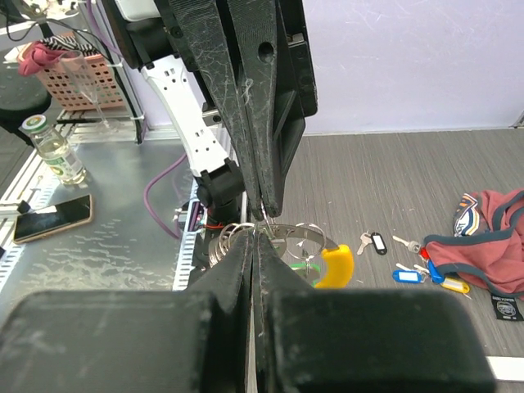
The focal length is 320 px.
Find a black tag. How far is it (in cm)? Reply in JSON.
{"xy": [506, 310], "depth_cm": 51.9}
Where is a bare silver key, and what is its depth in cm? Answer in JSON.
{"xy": [366, 239], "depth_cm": 62.5}
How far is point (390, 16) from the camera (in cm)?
66.3
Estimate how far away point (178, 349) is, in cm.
3.2
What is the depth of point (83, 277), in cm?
61.3
